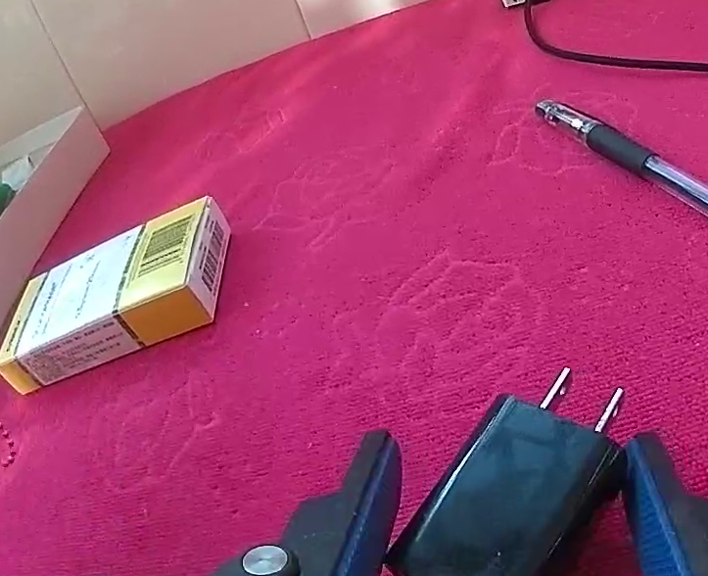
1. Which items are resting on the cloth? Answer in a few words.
Yellow-and-white box, pen, black charger, black cable, white container
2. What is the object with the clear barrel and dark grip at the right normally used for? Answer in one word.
Writing
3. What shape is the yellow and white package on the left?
It is a rectangular box.
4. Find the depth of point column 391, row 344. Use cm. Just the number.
18.2
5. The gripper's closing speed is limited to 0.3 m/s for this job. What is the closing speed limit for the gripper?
The gripper's closing speed limit is 0.3 m/s.
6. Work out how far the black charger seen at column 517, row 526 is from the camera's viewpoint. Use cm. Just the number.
9.9
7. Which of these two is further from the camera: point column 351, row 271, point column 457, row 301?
point column 351, row 271
